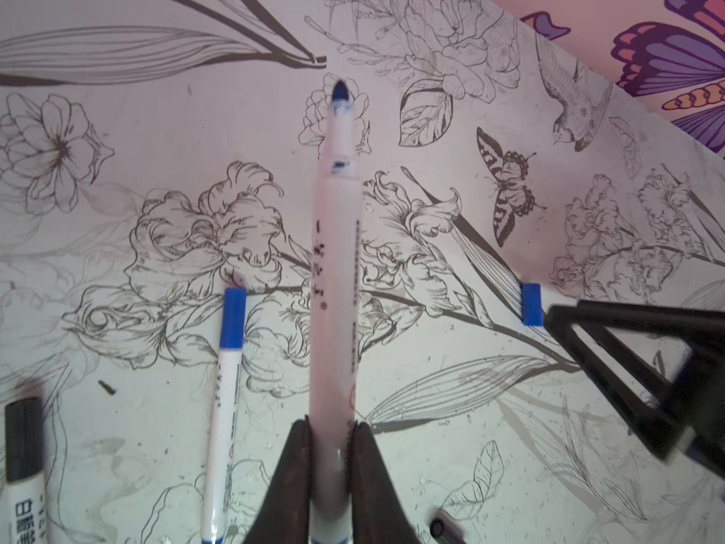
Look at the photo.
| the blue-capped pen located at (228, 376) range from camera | 0.172 meters |
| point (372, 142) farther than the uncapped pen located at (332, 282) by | 0.158 meters |
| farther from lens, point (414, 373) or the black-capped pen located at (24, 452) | point (414, 373) |
